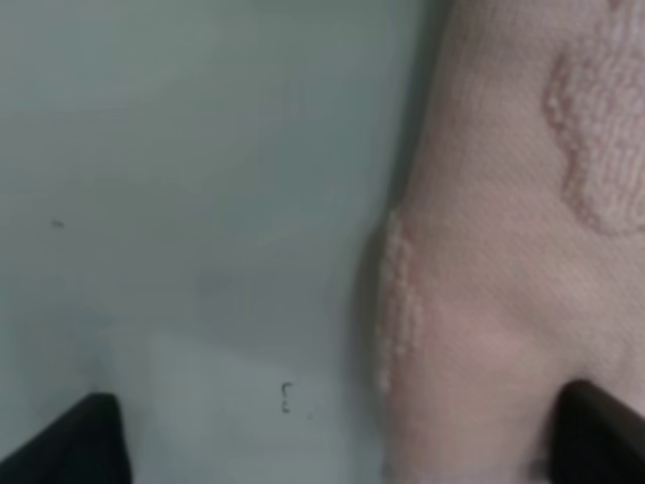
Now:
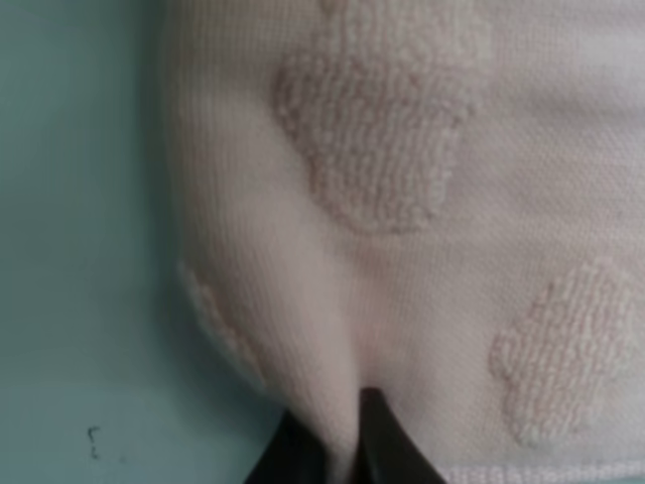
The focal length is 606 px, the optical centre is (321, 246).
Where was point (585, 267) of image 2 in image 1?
out of view
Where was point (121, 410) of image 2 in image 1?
[314, 372]
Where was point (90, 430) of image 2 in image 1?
[284, 385]
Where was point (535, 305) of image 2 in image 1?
out of view
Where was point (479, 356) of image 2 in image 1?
out of view
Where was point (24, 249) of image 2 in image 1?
[252, 206]
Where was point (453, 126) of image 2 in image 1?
out of view
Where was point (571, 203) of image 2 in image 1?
out of view
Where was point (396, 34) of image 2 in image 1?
out of view
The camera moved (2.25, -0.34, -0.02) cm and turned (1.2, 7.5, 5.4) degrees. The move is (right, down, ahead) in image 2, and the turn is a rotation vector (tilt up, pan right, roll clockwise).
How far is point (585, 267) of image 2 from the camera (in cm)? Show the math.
Match in image 1: out of view, so can't triangulate
Depth ≈ 11.1 cm
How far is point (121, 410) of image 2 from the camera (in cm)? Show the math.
Match in image 1: (314, 372)
Lens distortion: small
Corrected for the turn = (314, 372) rotated by (-1.2, -7.5, -5.4) degrees = (247, 390)
Parallax in x = 247 - 121 = 126 px
Pixels from centre = 247 - 321 = -74 px
Depth = (focal length · move right - pixels from centre · move ahead) / parallax = (606 · 2.25 - (-74) · (-0.02)) / 126 = (1363.5 - 1.48) / 126 = 1362.02 / 126 = 10.8 cm
